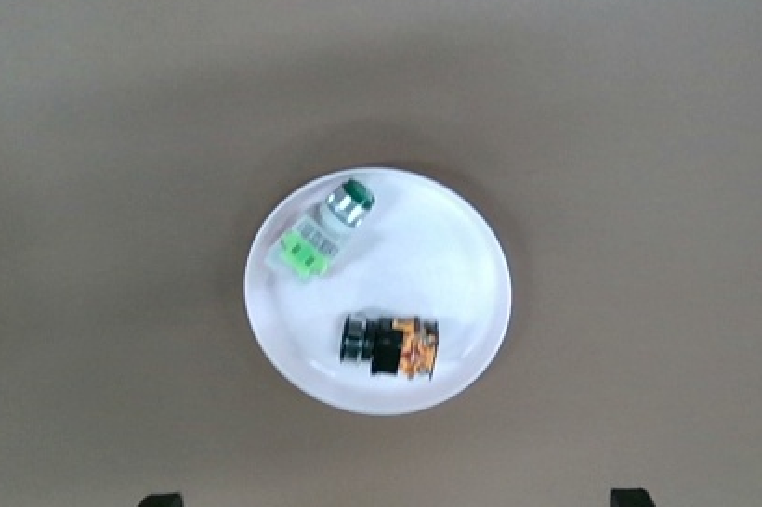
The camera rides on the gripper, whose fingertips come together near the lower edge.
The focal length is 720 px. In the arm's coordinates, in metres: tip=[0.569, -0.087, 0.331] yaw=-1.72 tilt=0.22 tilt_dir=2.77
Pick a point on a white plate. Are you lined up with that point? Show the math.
White plate: pixel (426, 257)
Where the gripper would land: (447, 168)
Gap right in the picture: about -0.015 m
Gap up in the picture: about -0.064 m
Picture right, in the arm's axes = (cos(yaw), sin(yaw)) = (cos(-1.72), sin(-1.72)) = (-0.149, -0.989)
Picture up, in the arm's axes = (-sin(yaw), cos(yaw)) = (0.989, -0.149)
Move = gap right * picture right + gap up * picture up = -0.015 * (-0.149, -0.989) + (-0.064) * (0.989, -0.149) = (-0.061, 0.024) m
Target = tip + move = (0.569, -0.087) + (-0.061, 0.024) = (0.508, -0.063) m
Length of the move = sqrt((-0.061)^2 + 0.024^2) = 0.066 m
Lined up (within 0.02 m)? 0.066 >= 0.02, so no
